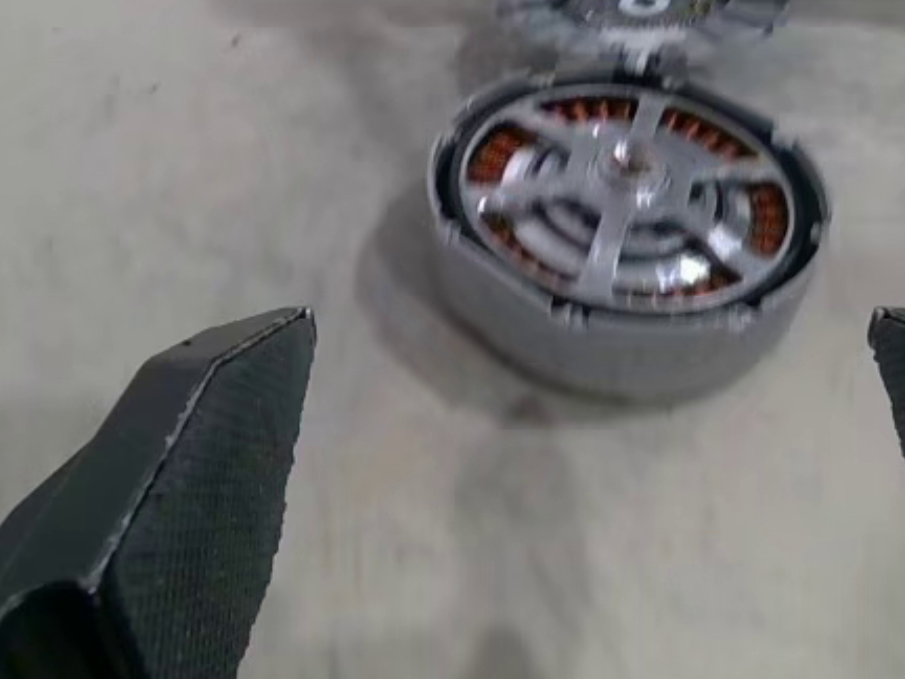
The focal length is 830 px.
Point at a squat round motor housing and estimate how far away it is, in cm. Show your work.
Position in the image: (631, 221)
Edge pixels: (432, 203), (813, 264)
Span in the image = √((813 − 432)² + (264 − 203)²) = 386 px
Real span ≈ 9.0 cm
Depth = focal length × real span / span in the image = 830 × 9.0 / 386 = 19.4 cm
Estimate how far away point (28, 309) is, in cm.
20.1
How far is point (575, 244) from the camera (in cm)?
19.2
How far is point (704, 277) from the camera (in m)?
0.188
